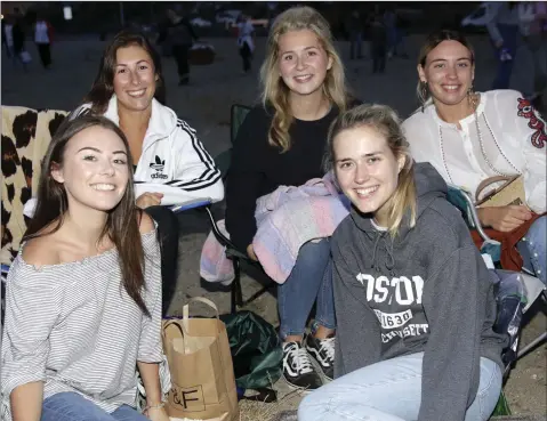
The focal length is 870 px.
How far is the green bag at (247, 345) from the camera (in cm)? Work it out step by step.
Edge pixels: (245, 310), (264, 388)
Physical size ≈ 35.3 cm
Apparent size = √((264 − 245)² + (388 − 310)²) = 80 px
Depth = focal length × physical size / apparent size = 870 × 35.3 / 80 = 383.9 cm
